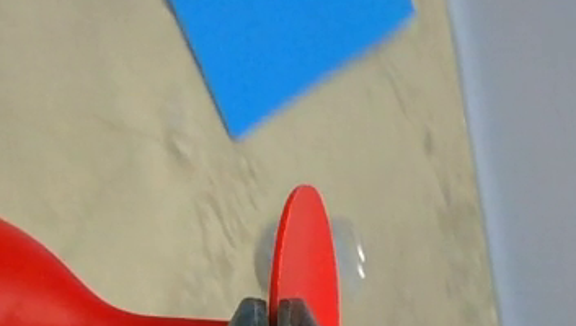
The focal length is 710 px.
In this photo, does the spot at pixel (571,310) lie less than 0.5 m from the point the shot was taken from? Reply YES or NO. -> NO
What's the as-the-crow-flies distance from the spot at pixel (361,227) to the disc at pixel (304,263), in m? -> My estimate is 0.410 m.
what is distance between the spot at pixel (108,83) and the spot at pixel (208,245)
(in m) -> They're about 0.119 m apart.
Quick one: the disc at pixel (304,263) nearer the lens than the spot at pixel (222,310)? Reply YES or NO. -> YES
